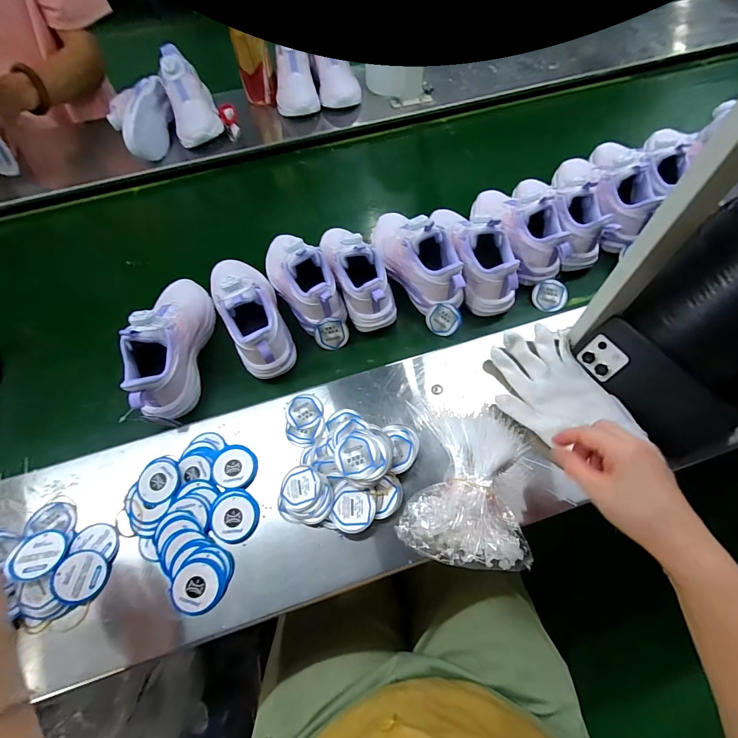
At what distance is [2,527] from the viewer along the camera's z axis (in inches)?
15.71

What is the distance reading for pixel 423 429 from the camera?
45.8cm

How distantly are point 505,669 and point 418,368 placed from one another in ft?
1.17

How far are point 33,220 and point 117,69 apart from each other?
425mm

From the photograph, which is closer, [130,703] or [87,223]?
[130,703]

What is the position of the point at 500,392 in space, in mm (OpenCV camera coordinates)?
(167, 30, 478)

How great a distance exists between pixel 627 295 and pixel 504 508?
27.0 centimetres

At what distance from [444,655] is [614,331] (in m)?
0.44

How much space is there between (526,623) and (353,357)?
40.3 centimetres

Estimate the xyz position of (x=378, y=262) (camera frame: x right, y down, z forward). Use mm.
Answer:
(13, -151, 529)

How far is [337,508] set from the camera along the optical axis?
40.4 cm

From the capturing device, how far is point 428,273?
513 millimetres

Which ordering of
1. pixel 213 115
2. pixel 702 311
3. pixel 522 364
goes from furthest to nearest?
pixel 213 115 > pixel 522 364 > pixel 702 311

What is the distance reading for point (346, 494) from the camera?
41.1cm

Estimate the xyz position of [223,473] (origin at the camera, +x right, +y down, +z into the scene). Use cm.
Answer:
(-16.8, 12.1, 43.2)

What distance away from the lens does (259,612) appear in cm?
37.8

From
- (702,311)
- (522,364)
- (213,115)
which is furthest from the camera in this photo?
(213,115)

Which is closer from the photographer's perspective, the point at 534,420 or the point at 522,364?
the point at 534,420

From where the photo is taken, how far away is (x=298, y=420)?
1.545 ft

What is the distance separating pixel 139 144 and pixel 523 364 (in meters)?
0.75

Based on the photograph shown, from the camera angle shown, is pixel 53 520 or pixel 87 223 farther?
pixel 87 223

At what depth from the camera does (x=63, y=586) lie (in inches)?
14.68

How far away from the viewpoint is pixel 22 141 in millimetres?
756
